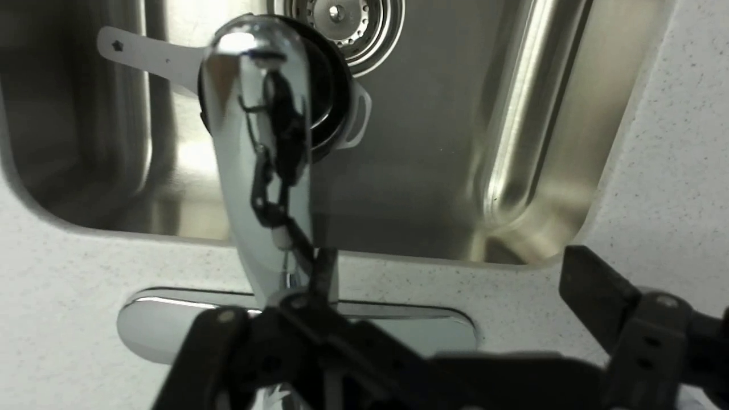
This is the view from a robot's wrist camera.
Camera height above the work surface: 25.4 cm
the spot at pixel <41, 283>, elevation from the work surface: 0.0 cm
